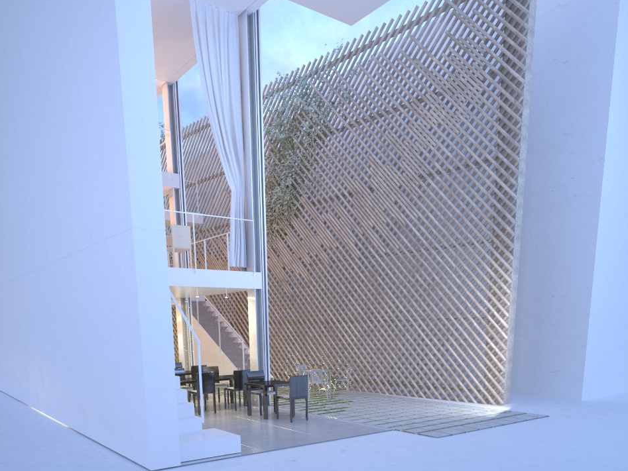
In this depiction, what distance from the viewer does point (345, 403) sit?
583 centimetres

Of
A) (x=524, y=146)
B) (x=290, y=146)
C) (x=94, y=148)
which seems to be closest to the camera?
(x=94, y=148)

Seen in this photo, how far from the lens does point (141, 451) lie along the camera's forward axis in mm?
3124

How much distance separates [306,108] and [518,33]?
286 cm

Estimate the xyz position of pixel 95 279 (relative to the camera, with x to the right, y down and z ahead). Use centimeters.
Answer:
(-145, 28, 377)

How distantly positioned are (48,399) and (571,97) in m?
6.21

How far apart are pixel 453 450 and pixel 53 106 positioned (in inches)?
146

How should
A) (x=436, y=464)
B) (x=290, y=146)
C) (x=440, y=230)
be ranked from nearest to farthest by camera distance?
(x=436, y=464) → (x=440, y=230) → (x=290, y=146)

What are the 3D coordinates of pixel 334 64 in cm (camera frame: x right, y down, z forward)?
(25, -197, 811)

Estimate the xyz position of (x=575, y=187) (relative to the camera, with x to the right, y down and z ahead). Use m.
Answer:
(2.78, -0.45, 6.47)

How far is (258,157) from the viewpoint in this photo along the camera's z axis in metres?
6.08

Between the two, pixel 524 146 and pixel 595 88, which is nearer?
pixel 524 146

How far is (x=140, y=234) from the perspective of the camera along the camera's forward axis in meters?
3.24

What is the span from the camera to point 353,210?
7.40m

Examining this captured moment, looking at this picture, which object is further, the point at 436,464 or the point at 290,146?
the point at 290,146

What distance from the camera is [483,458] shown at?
10.7 feet

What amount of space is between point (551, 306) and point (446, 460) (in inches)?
146

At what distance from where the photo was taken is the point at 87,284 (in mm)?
3932

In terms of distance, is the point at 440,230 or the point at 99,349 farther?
the point at 440,230

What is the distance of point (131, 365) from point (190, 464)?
2.32ft

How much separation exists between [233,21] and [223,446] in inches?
169

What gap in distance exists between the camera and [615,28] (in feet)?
21.2

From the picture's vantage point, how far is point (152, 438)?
9.99 ft
